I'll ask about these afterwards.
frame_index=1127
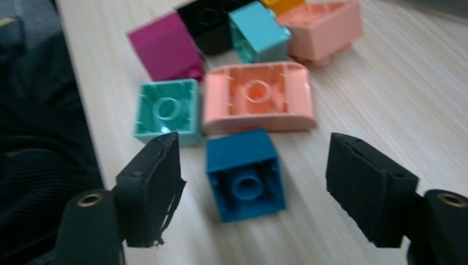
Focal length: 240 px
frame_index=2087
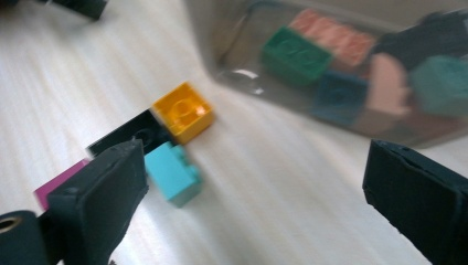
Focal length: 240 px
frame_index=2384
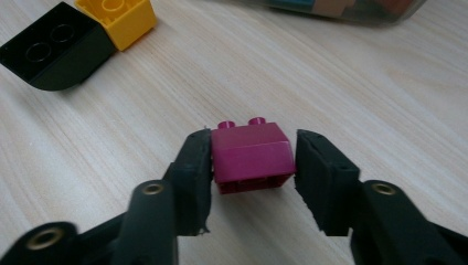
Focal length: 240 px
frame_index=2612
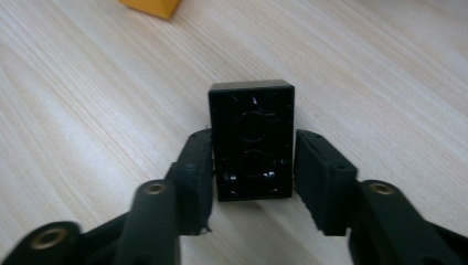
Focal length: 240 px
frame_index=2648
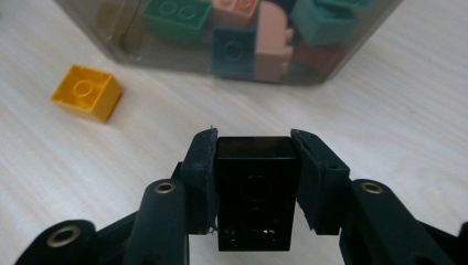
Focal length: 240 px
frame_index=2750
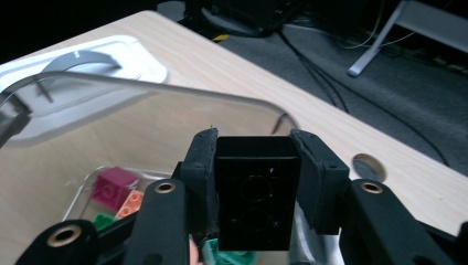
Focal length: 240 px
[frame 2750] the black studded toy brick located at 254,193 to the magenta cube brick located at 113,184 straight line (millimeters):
213
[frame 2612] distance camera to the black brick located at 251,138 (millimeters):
87
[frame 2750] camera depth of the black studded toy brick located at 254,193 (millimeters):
87
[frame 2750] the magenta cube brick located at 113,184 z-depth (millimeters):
249
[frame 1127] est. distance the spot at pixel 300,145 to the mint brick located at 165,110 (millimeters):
77
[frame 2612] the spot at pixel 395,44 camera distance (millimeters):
130
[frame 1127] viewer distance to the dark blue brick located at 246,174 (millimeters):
108
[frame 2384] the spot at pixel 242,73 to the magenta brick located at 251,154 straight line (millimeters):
77
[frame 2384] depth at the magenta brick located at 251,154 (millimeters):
85
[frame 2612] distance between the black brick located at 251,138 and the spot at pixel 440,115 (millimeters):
104
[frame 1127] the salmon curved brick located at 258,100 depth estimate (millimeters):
129
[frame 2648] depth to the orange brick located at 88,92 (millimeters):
171
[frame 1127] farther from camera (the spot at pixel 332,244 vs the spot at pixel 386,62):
spot at pixel 386,62
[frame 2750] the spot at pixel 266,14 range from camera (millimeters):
1668
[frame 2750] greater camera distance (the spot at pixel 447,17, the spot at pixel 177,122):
spot at pixel 447,17
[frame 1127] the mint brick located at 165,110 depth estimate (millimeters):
133
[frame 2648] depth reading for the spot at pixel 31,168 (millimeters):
165
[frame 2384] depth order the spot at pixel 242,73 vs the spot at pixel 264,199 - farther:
spot at pixel 242,73
